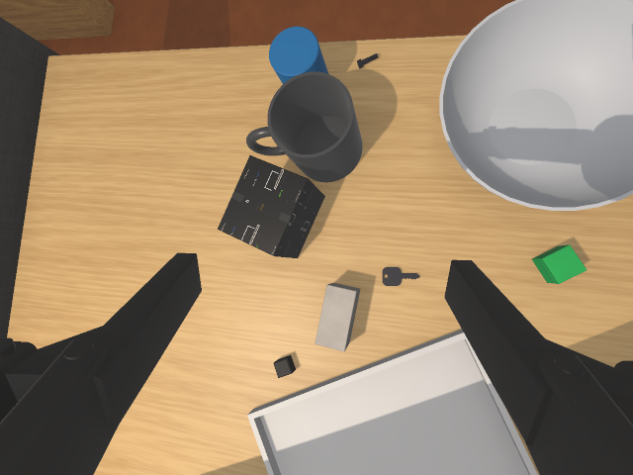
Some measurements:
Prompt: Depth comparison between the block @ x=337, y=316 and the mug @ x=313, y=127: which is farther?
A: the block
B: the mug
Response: B

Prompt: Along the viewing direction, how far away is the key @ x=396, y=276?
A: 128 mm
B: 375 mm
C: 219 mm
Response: B

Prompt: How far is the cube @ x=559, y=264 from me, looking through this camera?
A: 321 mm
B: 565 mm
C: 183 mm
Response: A

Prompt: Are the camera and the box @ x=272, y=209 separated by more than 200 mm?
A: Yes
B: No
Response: A

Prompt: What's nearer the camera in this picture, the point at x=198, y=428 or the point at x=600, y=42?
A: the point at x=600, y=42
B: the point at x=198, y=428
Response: A

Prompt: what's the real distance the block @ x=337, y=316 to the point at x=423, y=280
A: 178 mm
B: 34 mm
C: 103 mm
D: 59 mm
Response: C

